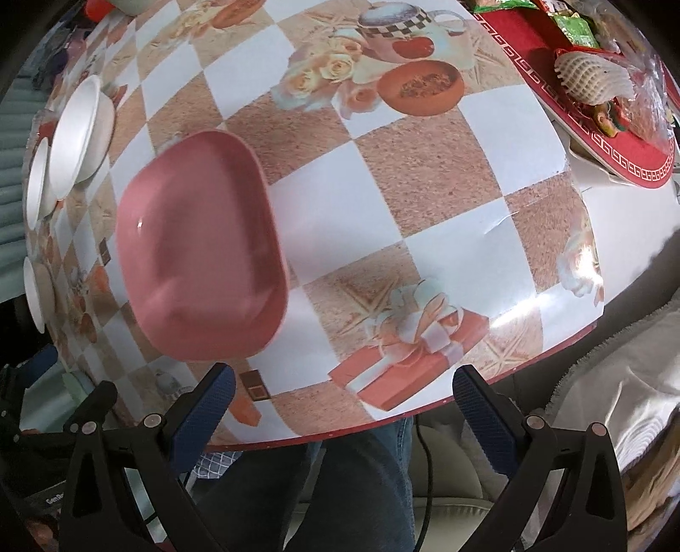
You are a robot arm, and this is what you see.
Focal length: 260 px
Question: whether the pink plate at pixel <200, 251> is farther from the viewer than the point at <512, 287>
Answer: yes

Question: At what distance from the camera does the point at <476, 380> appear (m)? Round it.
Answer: About 0.09 m from the camera.

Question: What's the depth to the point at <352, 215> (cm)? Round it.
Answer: Approximately 14 cm.

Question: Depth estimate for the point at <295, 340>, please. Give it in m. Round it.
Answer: 0.17 m from the camera.

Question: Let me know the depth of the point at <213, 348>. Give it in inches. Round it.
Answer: 6 in.

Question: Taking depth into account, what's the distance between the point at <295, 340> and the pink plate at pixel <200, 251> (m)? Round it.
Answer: Around 0.09 m, point to point.

